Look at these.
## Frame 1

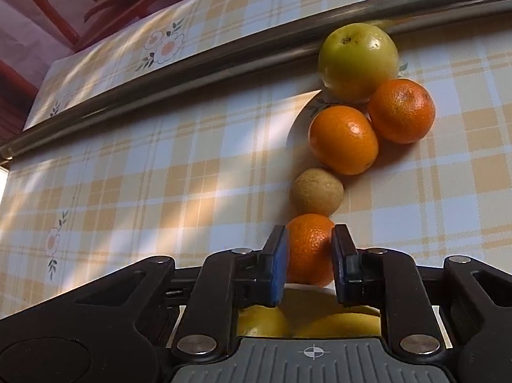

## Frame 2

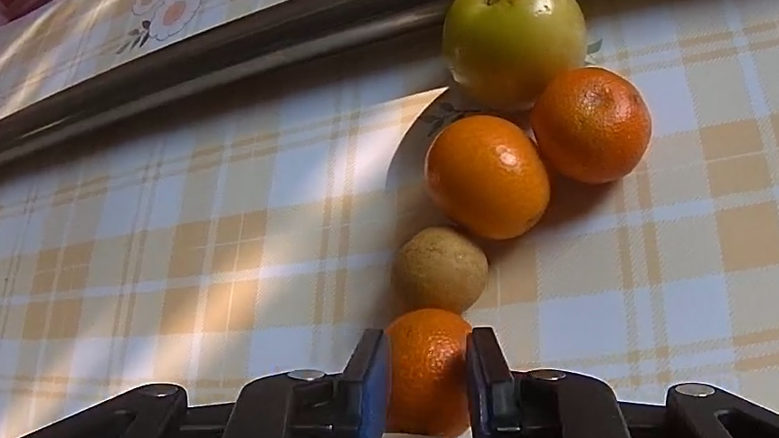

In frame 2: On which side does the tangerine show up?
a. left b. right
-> b. right
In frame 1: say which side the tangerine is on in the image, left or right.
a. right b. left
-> a. right
